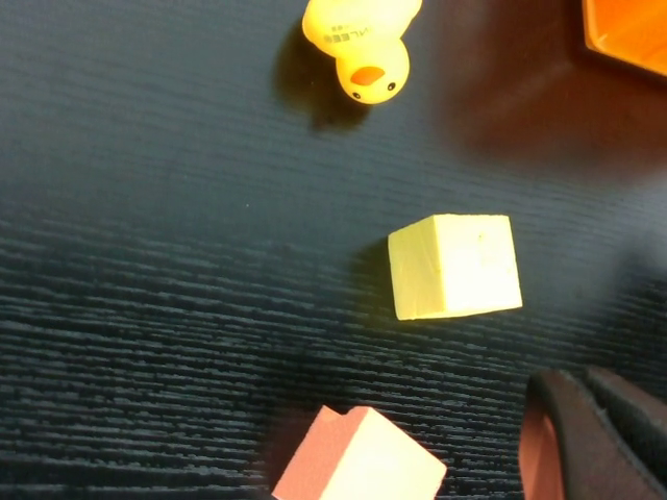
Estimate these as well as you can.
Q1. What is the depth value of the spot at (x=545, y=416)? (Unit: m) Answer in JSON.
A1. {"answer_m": 0.099}

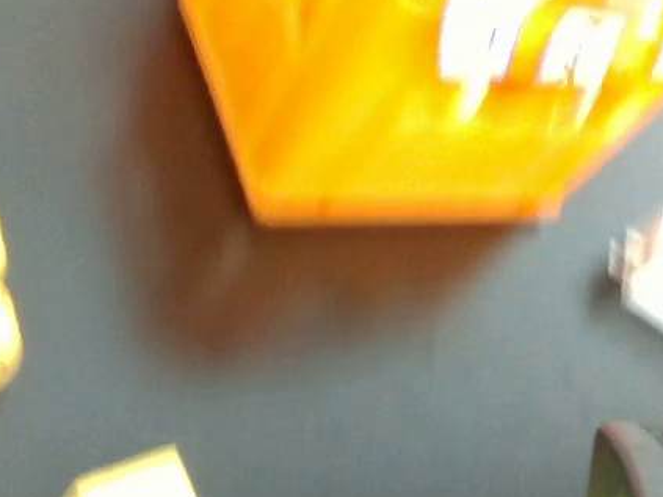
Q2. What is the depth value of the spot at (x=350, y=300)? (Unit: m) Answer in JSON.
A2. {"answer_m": 0.453}

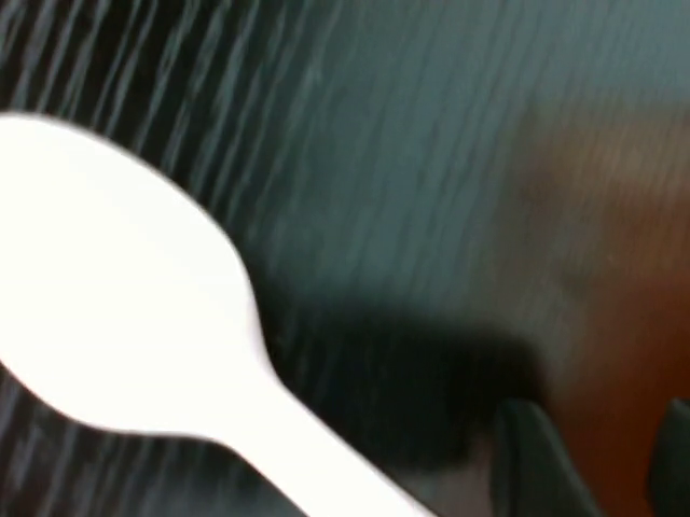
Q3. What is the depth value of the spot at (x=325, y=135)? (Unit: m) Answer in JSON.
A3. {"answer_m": 0.116}

